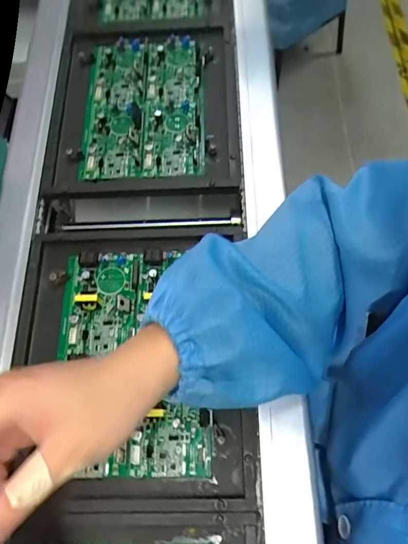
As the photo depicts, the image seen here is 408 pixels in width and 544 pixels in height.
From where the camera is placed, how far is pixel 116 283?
429 millimetres

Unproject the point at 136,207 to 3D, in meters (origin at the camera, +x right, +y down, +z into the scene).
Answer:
(-0.099, -0.094, 0.595)

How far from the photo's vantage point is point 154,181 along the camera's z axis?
0.474 meters

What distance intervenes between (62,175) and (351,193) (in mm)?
327

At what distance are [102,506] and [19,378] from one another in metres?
0.193

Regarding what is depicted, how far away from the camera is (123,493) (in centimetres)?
35.2

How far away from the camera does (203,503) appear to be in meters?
0.344

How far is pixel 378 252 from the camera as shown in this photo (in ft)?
1.029

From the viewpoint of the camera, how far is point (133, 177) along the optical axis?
479mm

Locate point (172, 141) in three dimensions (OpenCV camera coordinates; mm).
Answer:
(-38, -159, 489)

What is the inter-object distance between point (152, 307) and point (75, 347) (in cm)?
15.7

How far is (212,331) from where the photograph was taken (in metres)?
0.266

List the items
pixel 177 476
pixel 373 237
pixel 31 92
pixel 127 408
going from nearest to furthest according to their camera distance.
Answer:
pixel 127 408 → pixel 373 237 → pixel 177 476 → pixel 31 92

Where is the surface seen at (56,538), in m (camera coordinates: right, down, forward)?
(-0.127, 0.229, 0.346)

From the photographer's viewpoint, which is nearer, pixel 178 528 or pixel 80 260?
pixel 178 528

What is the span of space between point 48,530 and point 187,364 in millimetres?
221

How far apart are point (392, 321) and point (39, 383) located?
256 millimetres

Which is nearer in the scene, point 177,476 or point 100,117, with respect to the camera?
point 177,476

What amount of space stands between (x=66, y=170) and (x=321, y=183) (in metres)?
0.297

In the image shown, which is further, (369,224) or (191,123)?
(191,123)

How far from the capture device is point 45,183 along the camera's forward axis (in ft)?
1.555

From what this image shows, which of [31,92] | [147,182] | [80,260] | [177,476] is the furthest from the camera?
[31,92]

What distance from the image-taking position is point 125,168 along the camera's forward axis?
1.576 feet
